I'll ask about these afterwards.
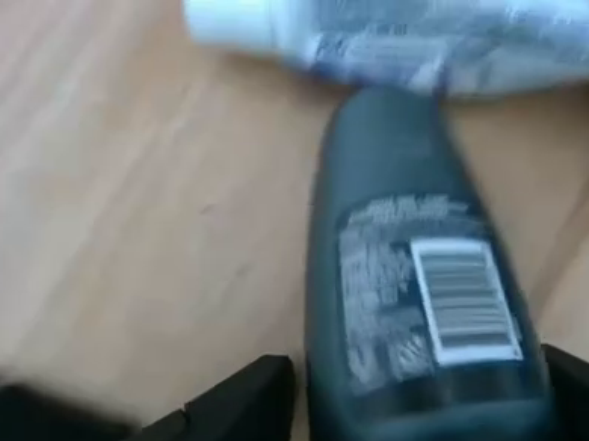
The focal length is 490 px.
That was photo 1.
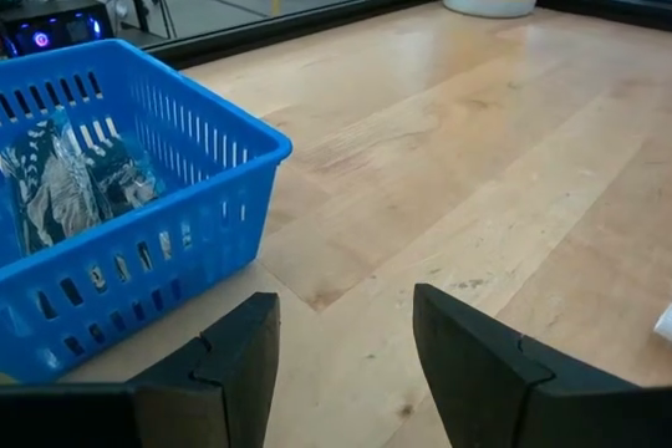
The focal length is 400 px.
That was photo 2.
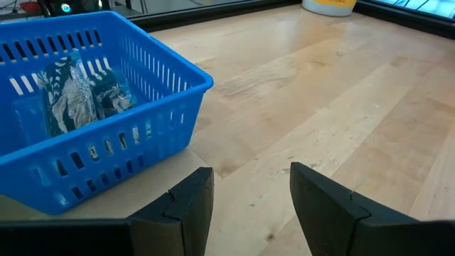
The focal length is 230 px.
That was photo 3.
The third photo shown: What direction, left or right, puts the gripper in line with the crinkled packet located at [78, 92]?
left
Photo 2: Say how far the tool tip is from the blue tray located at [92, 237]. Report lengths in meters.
0.070 m
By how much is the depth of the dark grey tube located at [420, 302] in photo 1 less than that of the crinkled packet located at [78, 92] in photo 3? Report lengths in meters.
0.097 m
